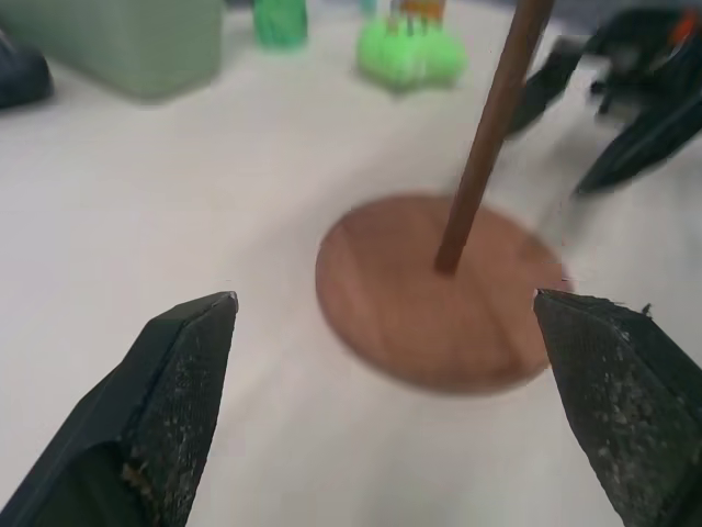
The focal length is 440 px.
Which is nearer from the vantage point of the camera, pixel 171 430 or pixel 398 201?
pixel 171 430

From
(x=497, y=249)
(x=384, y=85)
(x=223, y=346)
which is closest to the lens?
(x=223, y=346)

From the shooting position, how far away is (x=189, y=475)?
0.237ft

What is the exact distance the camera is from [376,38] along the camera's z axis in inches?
16.40

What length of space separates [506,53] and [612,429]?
0.142 metres

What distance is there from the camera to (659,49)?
21.8 cm

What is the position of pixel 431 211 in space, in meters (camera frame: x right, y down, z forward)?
(0.054, -0.036, 0.292)

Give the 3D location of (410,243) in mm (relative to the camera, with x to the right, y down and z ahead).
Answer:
(37, -14, 268)

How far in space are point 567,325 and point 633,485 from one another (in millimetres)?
31

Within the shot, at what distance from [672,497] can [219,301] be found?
8.4 centimetres

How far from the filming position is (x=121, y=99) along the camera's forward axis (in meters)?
0.382

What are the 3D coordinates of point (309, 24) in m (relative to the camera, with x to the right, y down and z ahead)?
(-0.052, -0.302, 0.537)

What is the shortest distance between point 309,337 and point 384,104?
0.261m

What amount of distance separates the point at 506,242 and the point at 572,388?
201 millimetres

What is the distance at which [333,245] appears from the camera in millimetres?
264

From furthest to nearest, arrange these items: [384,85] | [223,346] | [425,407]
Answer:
[384,85], [425,407], [223,346]

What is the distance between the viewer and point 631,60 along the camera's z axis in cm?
23.4

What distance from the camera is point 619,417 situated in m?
0.072

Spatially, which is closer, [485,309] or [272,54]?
[485,309]

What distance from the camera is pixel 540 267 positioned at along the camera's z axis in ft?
0.867

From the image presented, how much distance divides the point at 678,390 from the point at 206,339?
0.078 meters

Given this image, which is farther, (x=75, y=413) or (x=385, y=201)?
(x=385, y=201)

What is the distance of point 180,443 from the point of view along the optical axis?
0.226 feet
